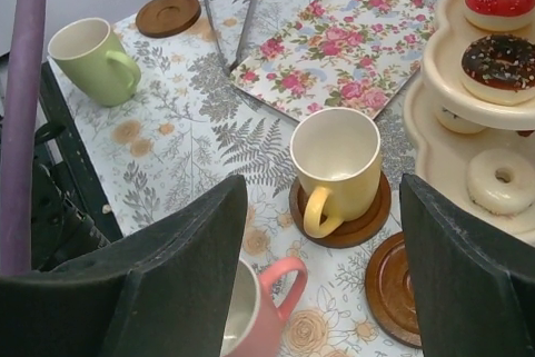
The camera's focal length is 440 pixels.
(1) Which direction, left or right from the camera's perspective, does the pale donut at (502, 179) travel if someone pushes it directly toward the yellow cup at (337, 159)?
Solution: left
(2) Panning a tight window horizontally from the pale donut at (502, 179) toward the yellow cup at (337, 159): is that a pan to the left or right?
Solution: left
